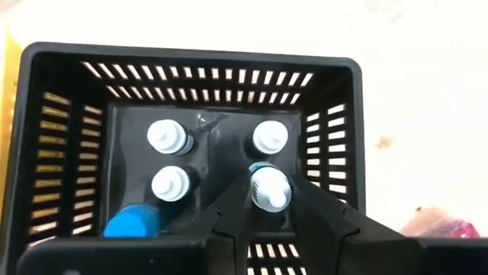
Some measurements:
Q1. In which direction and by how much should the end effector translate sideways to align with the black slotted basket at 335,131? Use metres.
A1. 0.039 metres right.

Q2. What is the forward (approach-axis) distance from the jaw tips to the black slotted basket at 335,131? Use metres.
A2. 0.035 metres.

